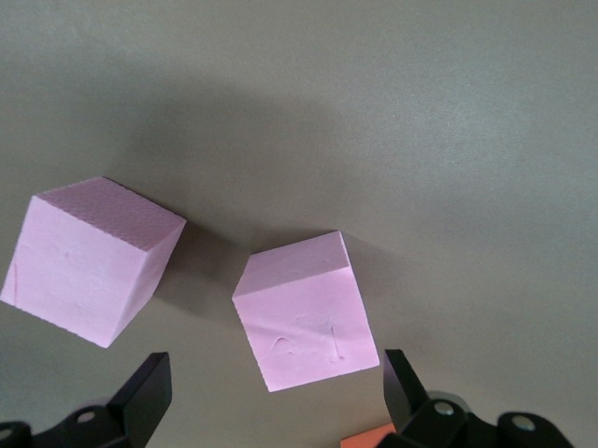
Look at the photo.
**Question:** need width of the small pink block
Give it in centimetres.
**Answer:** 6.2 centimetres

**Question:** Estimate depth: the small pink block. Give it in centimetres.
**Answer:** 18.4 centimetres

